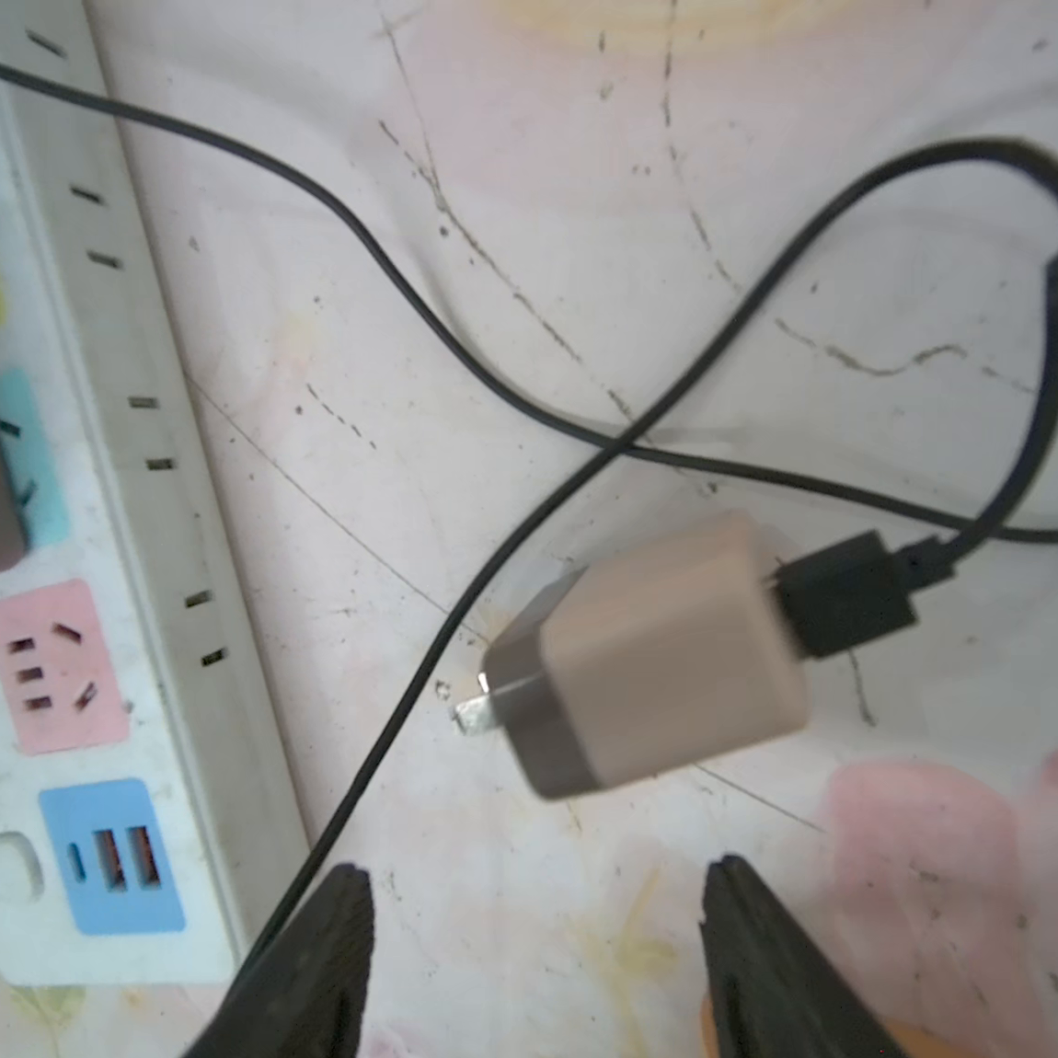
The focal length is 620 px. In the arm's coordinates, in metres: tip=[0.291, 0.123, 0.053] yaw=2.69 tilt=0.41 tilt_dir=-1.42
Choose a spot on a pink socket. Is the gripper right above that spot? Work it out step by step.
Pink socket: pixel (52, 667)
Where the gripper would land: (582, 767)
Error right in the picture: about -0.112 m
Error up in the picture: about 0.020 m
Picture right, in the arm's axes = (cos(yaw), sin(yaw)) = (cos(2.69), sin(2.69)) = (-0.900, 0.436)
Picture up, in the arm's axes = (-sin(yaw), cos(yaw)) = (-0.436, -0.900)
Move = error right * picture right + error up * picture up = -0.112 * (-0.900, 0.436) + 0.020 * (-0.436, -0.900) = (0.092, -0.067) m
New position = tip + move = (0.291, 0.123) + (0.092, -0.067) = (0.383, 0.056) m
Length of the move = sqrt(0.092^2 + (-0.067)^2) = 0.114 m
Lined up (within 0.02 m)? 0.114 >= 0.02, so no
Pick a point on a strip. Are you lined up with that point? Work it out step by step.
Strip: pixel (154, 536)
Where the gripper would land: (582, 767)
Error right in the picture: about -0.088 m
Error up in the picture: about 0.048 m
Picture right, in the arm's axes = (cos(yaw), sin(yaw)) = (cos(2.69), sin(2.69)) = (-0.900, 0.436)
Picture up, in the arm's axes = (-sin(yaw), cos(yaw)) = (-0.436, -0.900)
Move = error right * picture right + error up * picture up = -0.088 * (-0.900, 0.436) + 0.048 * (-0.436, -0.900) = (0.058, -0.082) m
New position = tip + move = (0.291, 0.123) + (0.058, -0.082) = (0.349, 0.041) m
Length of the move = sqrt(0.058^2 + (-0.082)^2) = 0.100 m
Lined up (within 0.02 m)? 0.100 >= 0.02, so no
